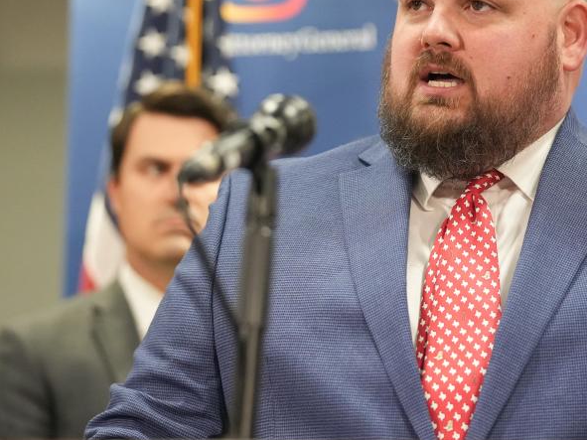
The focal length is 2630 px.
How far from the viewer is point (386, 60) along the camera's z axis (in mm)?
5018

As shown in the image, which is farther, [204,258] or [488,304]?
[488,304]

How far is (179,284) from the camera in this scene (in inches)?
179

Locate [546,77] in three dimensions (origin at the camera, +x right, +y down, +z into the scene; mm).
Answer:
(472, -265, 4887)

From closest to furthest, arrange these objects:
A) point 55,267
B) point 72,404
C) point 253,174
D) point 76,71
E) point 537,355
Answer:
1. point 253,174
2. point 537,355
3. point 72,404
4. point 76,71
5. point 55,267

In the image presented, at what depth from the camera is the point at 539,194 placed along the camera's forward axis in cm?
458

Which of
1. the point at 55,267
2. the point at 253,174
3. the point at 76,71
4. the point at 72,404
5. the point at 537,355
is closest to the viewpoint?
the point at 253,174

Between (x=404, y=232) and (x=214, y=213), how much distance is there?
1.28ft

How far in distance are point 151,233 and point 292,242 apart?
3.58 m

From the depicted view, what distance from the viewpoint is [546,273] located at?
4342 millimetres

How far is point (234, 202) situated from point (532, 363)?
77cm

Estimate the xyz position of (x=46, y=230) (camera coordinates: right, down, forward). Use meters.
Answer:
(-1.28, 0.06, 13.56)

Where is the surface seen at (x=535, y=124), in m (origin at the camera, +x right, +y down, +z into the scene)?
(0.45, -0.18, 4.83)

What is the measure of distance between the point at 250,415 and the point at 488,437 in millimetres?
900

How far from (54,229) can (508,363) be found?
31.0 ft

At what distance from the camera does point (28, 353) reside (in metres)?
7.72

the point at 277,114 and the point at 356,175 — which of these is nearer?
the point at 277,114

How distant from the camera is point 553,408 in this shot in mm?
4150

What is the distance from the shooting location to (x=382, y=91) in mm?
4956

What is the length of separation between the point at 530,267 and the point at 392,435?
39 centimetres

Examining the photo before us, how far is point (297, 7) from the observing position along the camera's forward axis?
29.6ft

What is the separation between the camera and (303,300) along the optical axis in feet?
14.6

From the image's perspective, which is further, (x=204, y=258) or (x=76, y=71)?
(x=76, y=71)
